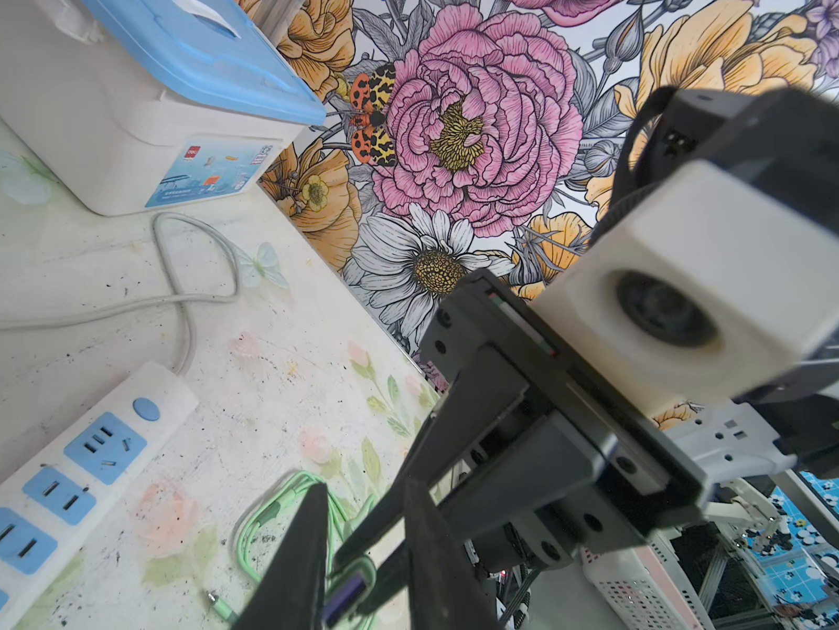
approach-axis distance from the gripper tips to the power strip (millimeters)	71
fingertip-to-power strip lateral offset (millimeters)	left 186
